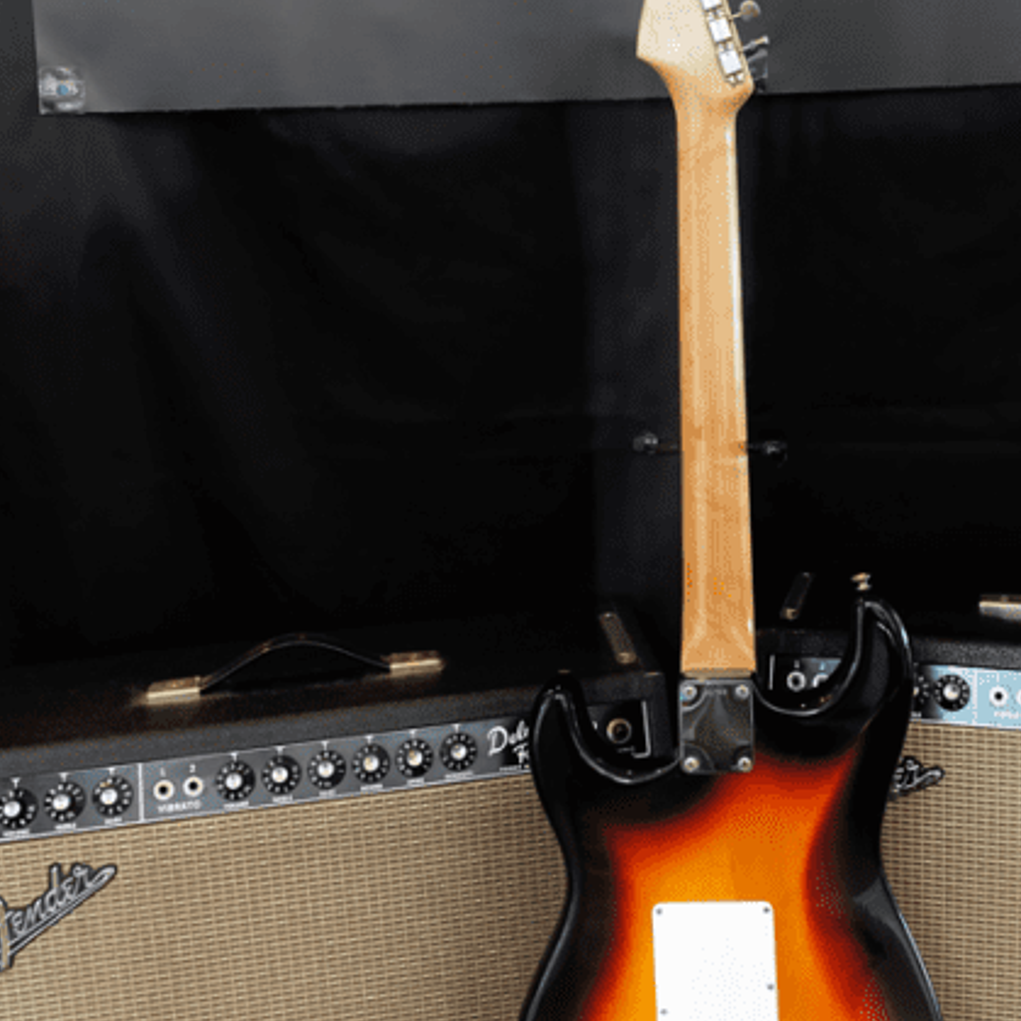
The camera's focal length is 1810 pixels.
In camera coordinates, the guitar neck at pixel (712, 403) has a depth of 4.3 ft.
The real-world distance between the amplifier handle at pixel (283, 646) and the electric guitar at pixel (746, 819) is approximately 1.3 ft.
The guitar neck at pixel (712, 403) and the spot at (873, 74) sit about 1.3 ft from each other.
